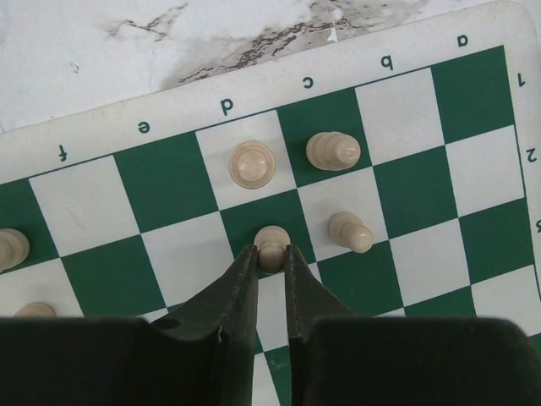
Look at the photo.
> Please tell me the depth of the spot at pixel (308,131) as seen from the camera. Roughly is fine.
166 millimeters
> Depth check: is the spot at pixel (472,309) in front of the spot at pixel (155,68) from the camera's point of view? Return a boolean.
false
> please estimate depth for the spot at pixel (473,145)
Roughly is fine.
171 millimeters
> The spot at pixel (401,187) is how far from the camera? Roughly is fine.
172 millimeters
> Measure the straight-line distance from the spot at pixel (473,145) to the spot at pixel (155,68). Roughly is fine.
151 millimeters
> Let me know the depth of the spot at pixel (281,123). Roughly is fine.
165 millimeters
